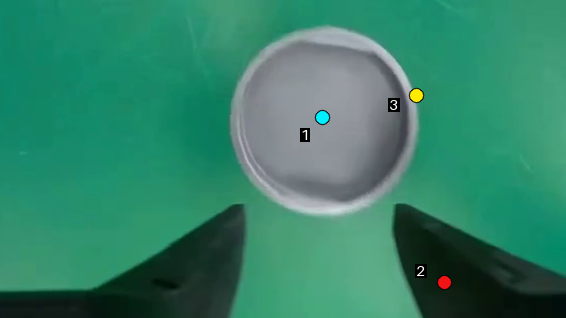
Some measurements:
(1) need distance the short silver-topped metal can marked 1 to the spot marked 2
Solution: 6.8 centimeters
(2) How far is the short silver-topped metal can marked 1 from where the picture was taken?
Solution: 12.2 centimeters
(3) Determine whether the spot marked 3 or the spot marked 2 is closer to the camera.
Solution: the spot marked 2
